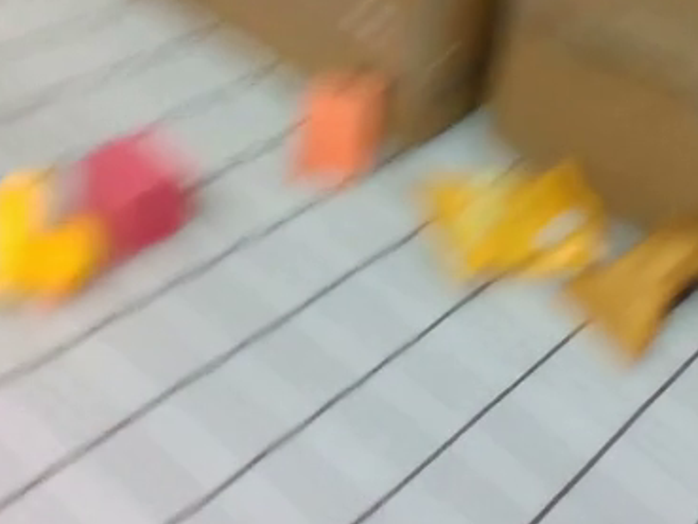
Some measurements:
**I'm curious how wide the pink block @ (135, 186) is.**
4.3 centimetres

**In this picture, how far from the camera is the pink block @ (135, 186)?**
51.4 centimetres

